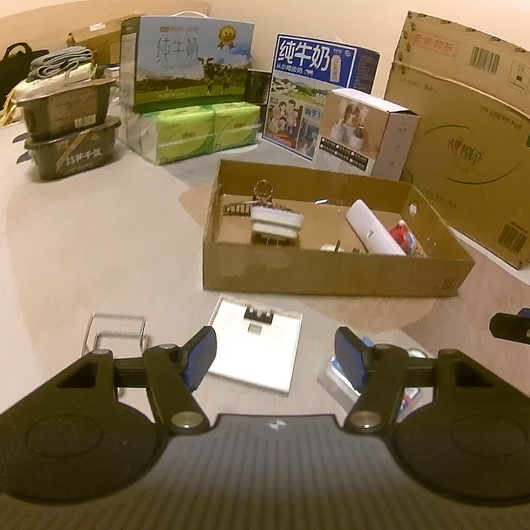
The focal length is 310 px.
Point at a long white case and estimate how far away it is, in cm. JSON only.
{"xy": [372, 235], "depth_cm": 40.7}
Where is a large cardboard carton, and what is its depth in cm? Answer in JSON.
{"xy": [484, 151], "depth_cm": 43.0}
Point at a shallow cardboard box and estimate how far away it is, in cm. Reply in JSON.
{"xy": [325, 273], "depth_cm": 31.5}
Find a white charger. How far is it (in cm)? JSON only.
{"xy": [274, 222], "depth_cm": 35.3}
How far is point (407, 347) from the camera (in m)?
0.299
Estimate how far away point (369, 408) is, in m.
0.063
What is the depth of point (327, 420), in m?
0.060
